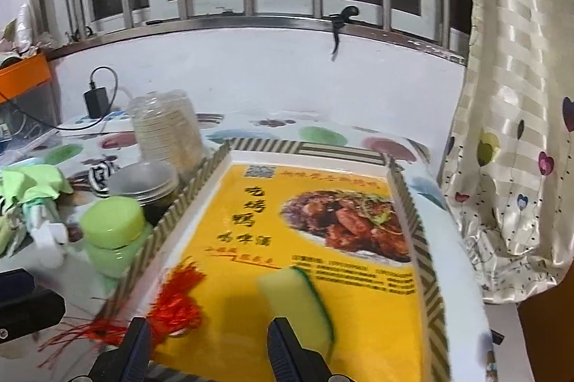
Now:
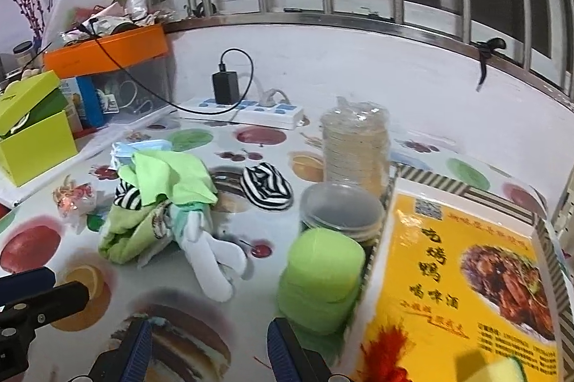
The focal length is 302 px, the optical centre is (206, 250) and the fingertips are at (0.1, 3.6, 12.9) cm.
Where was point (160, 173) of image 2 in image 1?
[17, 182]
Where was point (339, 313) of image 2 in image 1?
[127, 259]
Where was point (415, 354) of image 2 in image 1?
[206, 286]
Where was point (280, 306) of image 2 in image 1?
[97, 266]
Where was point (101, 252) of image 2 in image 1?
out of view
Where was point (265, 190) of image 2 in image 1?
[104, 182]
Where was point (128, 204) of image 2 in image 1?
[0, 211]
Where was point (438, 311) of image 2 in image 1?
[245, 250]
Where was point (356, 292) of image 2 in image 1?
[141, 242]
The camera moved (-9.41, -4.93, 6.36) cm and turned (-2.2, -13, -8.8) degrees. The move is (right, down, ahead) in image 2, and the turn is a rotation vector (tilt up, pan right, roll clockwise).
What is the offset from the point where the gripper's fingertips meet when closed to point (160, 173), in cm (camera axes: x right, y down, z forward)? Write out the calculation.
In image 1: (17, 182)
Lens distortion: too large to triangulate
Depth ≈ 28.0 cm
Right of the camera ≈ -4.5 cm
Down from the camera ≈ -7.4 cm
From the fingertips = (right, down, depth) − fingertips = (-4.5, -7.4, 28.0) − (0.1, 3.6, 12.9) = (-4.6, -11.0, 15.1) cm
Between the fingers? no
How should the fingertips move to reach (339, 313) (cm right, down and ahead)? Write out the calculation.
In image 1: (127, 259)
Lens distortion: too large to triangulate
Depth ≈ 17.7 cm
Right of the camera ≈ 8.5 cm
Down from the camera ≈ 4.1 cm
From the fingertips = (right, down, depth) − fingertips = (8.5, 4.1, 17.7) − (0.1, 3.6, 12.9) = (8.4, 0.5, 4.8) cm
Between the fingers? no
